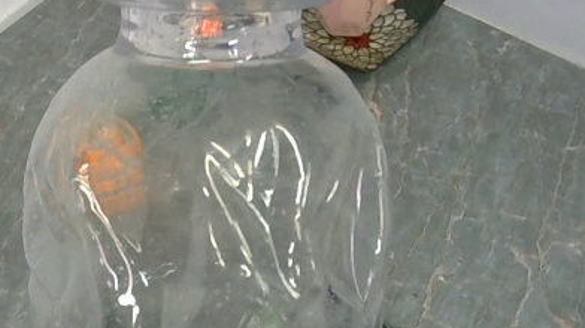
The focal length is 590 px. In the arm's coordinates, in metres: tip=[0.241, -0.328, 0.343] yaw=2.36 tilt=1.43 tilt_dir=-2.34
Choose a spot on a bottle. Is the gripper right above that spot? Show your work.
Bottle: at (205, 187)
Spot straight below the gripper: (218, 302)
Offset right in the image ≈ 0.003 m
Offset up in the image ≈ -0.016 m (as if seen from straight overhead; perspective puts the point's pixel above the landing spot)
Image right, in the arm's axes = (cos(yaw), sin(yaw)) = (cos(2.36), sin(2.36)) = (-0.710, 0.704)
Image up, in the arm's axes = (-sin(yaw), cos(yaw)) = (-0.704, -0.710)
Move = offset right × image right + offset up × image up = 0.003 × (-0.710, 0.704) + (-0.016) × (-0.704, -0.710) = (0.009, 0.013) m
New position = tip + move = (0.241, -0.328) + (0.009, 0.013) = (0.250, -0.315) m
Distance to move = √(0.009² + 0.013²) = 0.016 m
Lined up (within 0.02 m)? 0.016 < 0.02, so yes
